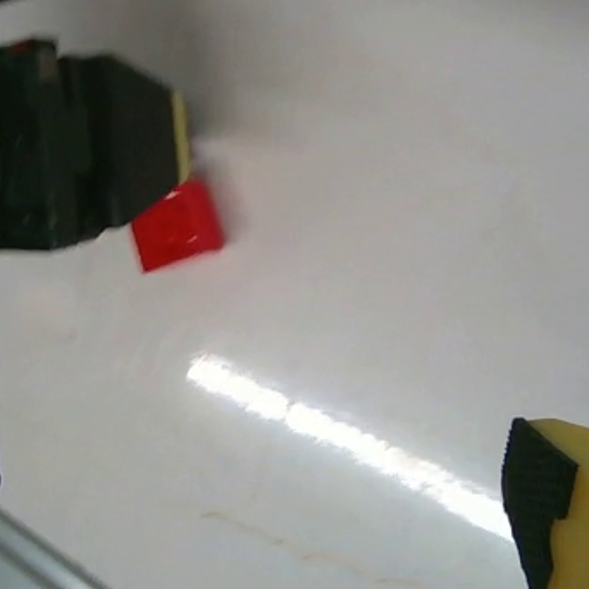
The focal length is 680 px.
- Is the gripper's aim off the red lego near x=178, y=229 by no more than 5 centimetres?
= No
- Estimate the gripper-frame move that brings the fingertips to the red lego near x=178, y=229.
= Left by 3.0 centimetres, down by 6.5 centimetres, forward by 18.0 centimetres
